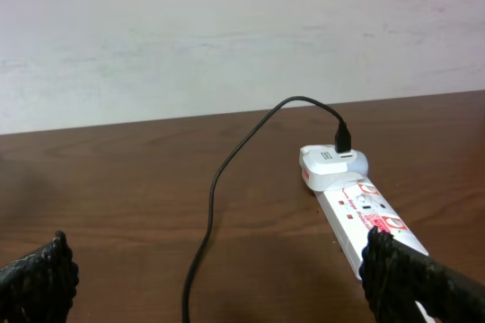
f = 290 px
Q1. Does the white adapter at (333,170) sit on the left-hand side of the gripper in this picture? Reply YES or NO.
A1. NO

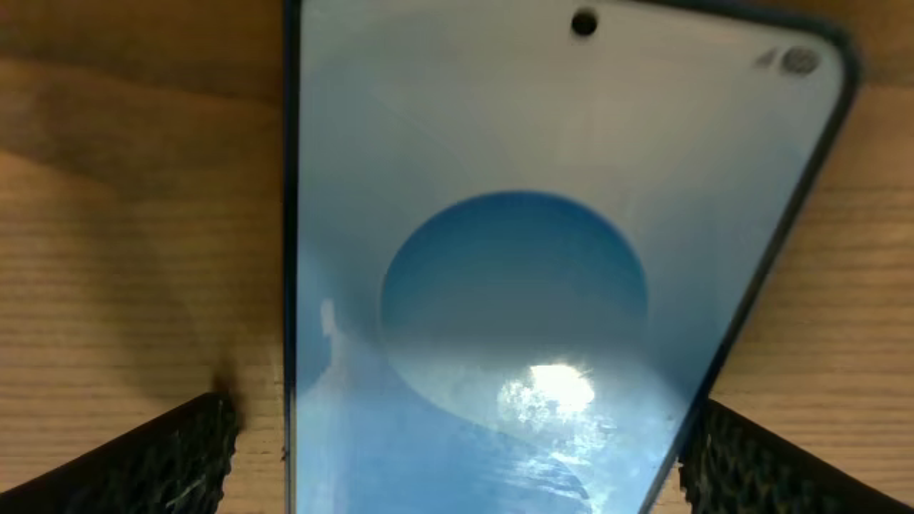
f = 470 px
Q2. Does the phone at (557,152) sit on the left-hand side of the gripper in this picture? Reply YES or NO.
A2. NO

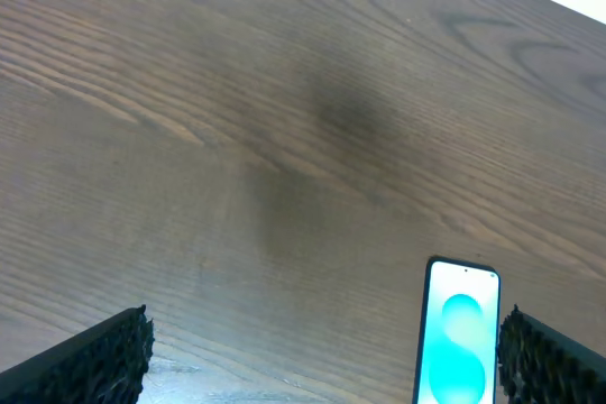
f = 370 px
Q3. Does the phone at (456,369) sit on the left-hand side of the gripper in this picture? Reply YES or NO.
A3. NO

